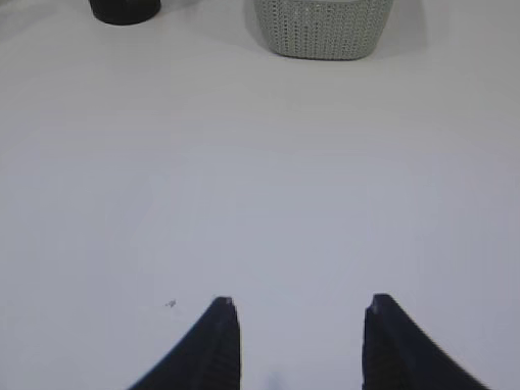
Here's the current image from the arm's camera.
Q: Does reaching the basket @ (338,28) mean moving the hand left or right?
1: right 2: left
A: 1
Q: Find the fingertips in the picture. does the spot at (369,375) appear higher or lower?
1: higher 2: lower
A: 2
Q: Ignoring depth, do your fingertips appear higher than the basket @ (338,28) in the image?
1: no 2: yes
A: 1
